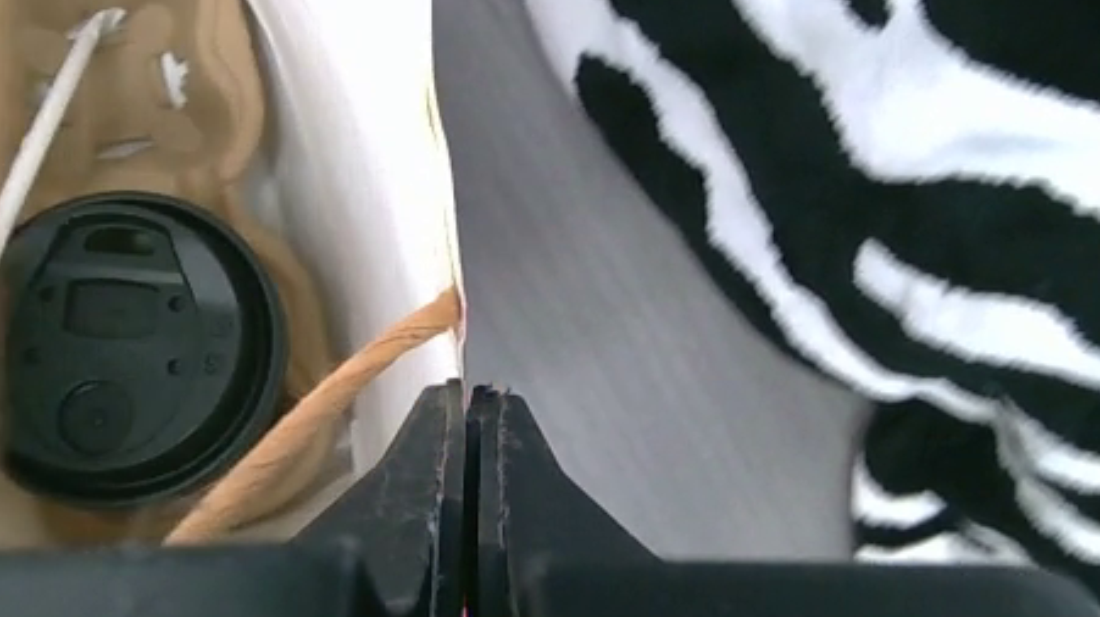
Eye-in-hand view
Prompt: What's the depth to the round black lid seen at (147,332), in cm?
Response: Roughly 25 centimetres.

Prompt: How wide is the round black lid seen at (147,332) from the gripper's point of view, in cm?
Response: Roughly 7 centimetres.

